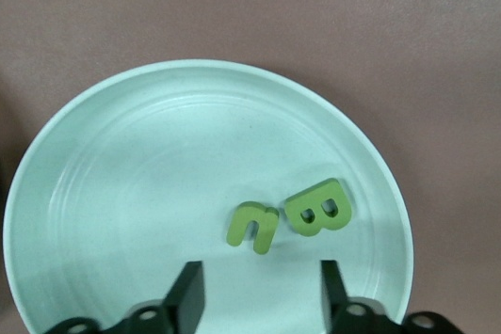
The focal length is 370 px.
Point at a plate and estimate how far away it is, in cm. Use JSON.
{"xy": [124, 181], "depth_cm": 19.1}
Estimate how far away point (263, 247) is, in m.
0.19
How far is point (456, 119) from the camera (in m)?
0.18
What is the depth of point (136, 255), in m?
0.20
